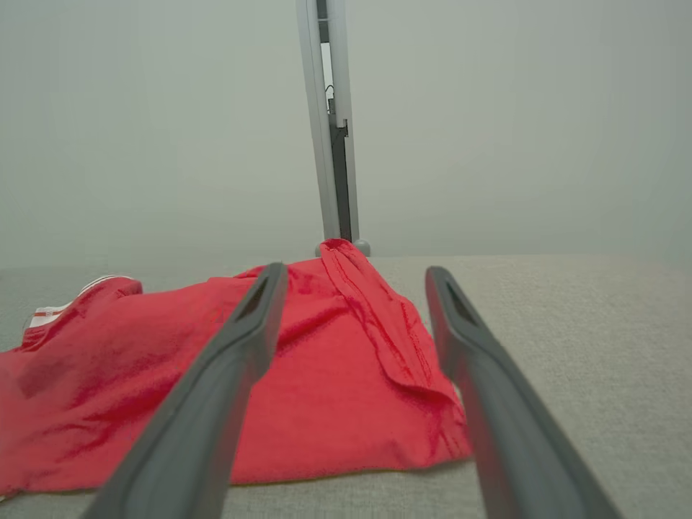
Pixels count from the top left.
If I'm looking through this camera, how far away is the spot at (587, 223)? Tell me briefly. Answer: From where the picture was taken, the spot at (587, 223) is about 707 mm away.
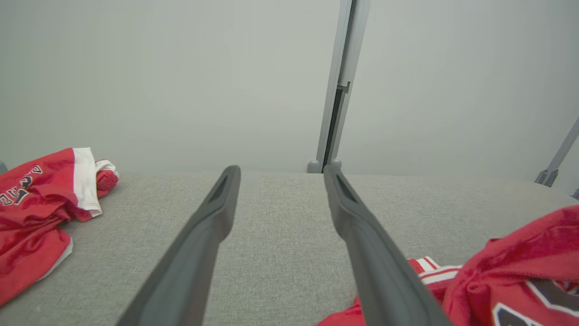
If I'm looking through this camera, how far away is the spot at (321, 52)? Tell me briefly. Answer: From where the picture was taken, the spot at (321, 52) is about 610 mm away.
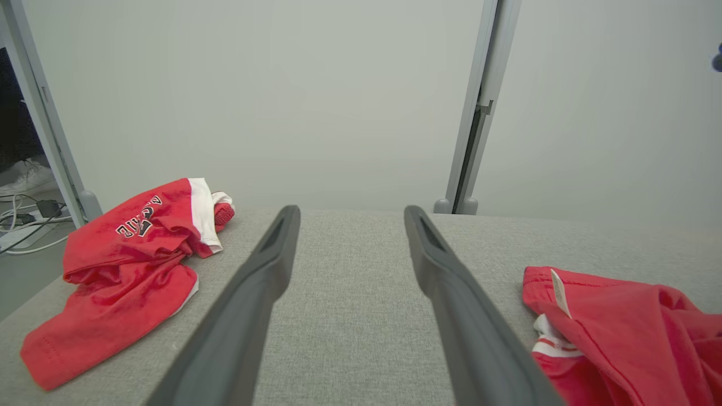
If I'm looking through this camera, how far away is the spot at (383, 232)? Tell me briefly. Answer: From where the picture was taken, the spot at (383, 232) is about 373 mm away.
